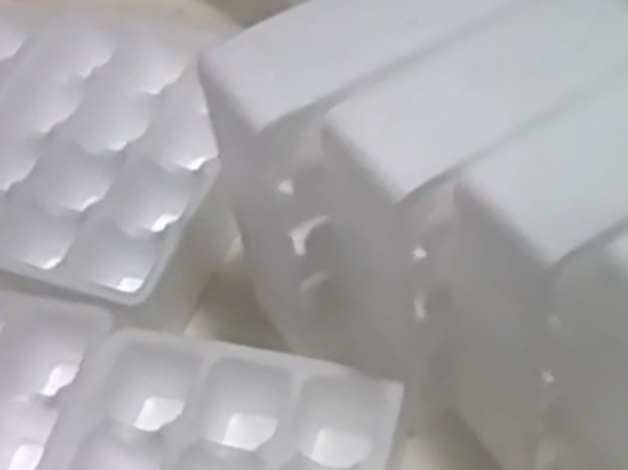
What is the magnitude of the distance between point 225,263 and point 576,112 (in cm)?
31.8

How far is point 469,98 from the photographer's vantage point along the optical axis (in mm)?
566

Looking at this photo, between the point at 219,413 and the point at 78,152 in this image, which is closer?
the point at 219,413

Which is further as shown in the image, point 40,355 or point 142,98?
point 142,98

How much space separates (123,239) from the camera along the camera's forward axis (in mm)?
762

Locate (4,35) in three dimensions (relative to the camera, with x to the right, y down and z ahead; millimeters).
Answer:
(-233, -151, 874)

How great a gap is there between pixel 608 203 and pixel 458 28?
0.456 feet

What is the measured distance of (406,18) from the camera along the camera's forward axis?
0.601 m

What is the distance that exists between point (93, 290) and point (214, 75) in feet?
0.651

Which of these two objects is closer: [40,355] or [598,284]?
[598,284]

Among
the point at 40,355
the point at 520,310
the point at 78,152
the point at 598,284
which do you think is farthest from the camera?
the point at 78,152

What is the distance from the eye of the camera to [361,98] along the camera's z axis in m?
0.571

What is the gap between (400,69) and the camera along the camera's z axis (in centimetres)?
58.2

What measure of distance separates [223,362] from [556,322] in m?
0.225

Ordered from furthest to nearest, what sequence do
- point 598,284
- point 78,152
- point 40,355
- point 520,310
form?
point 78,152 → point 40,355 → point 520,310 → point 598,284

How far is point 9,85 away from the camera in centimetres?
83.6

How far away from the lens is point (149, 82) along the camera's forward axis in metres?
0.830

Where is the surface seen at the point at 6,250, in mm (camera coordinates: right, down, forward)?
(-196, 10, 742)

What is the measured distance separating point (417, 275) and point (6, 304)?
0.884 ft

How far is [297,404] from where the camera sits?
2.176 feet

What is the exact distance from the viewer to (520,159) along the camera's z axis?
1.761 ft

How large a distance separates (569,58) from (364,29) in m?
0.109

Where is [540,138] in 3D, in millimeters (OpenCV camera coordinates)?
(111, -48, 545)
